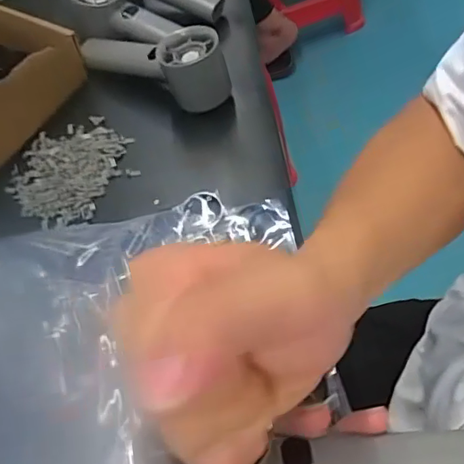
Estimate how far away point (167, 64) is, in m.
0.466
